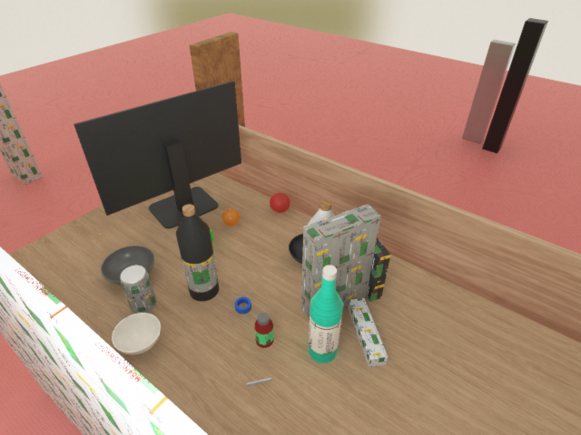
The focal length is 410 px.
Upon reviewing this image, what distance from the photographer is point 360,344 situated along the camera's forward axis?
1081mm

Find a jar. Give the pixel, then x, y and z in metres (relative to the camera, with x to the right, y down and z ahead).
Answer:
(138,289), at (-0.405, 0.192, 1.091)

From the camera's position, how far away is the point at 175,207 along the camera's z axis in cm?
152.1

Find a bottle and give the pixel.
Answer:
[325,319]

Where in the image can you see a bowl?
(126, 260)

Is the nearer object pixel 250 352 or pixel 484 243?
pixel 250 352

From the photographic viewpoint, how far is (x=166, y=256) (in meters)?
1.336

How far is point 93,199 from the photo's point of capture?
267.2cm

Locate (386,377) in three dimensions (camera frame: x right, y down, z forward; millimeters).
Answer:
(236, 395, 1011)

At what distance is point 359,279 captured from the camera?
1133 mm

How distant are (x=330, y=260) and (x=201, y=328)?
1.345 ft

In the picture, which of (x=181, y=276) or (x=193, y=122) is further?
(x=193, y=122)

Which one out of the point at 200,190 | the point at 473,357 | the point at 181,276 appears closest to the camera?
the point at 473,357

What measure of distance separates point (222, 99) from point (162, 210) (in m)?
0.462

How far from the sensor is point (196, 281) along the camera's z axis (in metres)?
1.139

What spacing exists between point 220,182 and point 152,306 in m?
0.655

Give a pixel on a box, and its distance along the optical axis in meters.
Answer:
(367, 333), 1.069 meters

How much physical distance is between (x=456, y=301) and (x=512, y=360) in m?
0.209

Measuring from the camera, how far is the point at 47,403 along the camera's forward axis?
1.623m

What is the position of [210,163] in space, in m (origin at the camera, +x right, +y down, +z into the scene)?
(-0.296, -0.199, 1.510)

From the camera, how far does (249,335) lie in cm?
110.3
